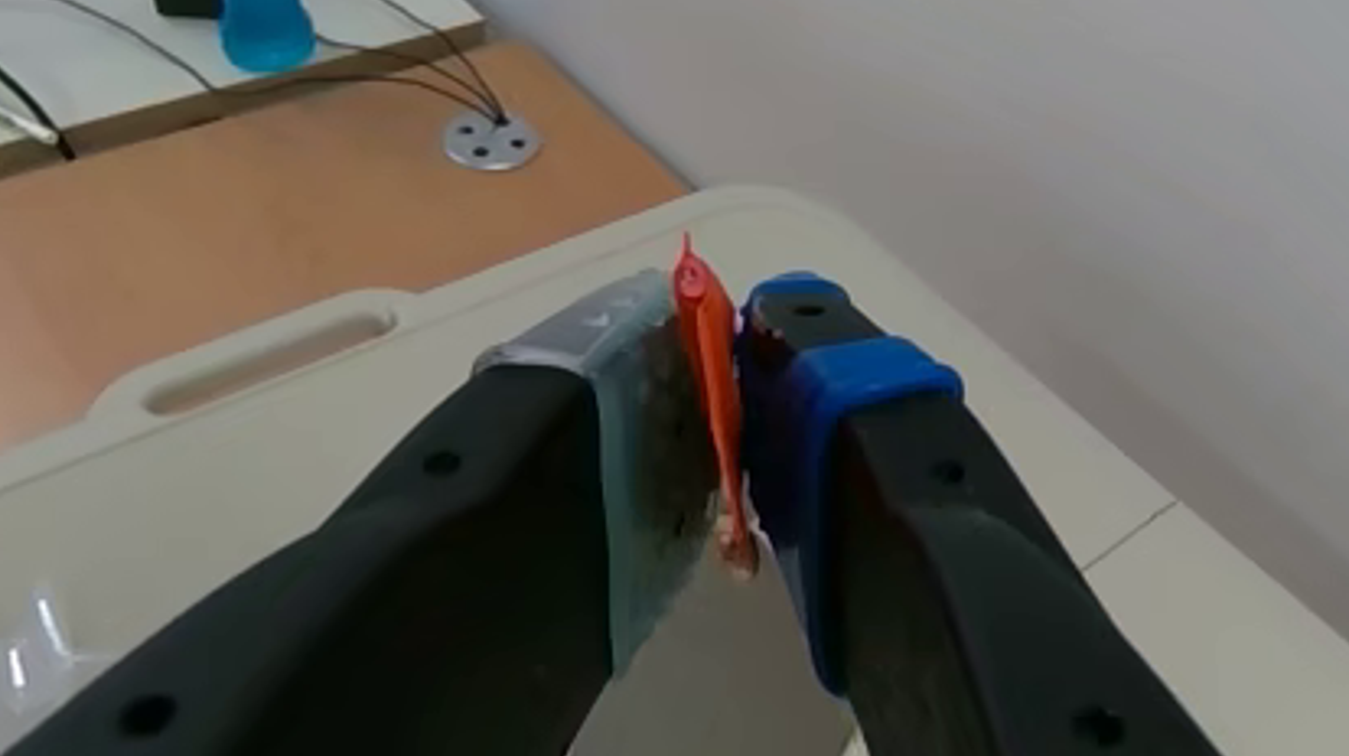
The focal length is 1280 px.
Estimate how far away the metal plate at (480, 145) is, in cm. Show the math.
True size ≈ 7.1 cm
Edge pixels: (444, 137), (538, 147)
Size in pixels = √((538 - 444)² + (147 - 137)²) = 95 px
Depth = focal length × true size / size in pixels = 1280 × 7.1 / 95 = 95.7 cm
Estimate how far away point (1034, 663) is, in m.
0.07
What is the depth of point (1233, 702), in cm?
46.7
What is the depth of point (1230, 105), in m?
0.61
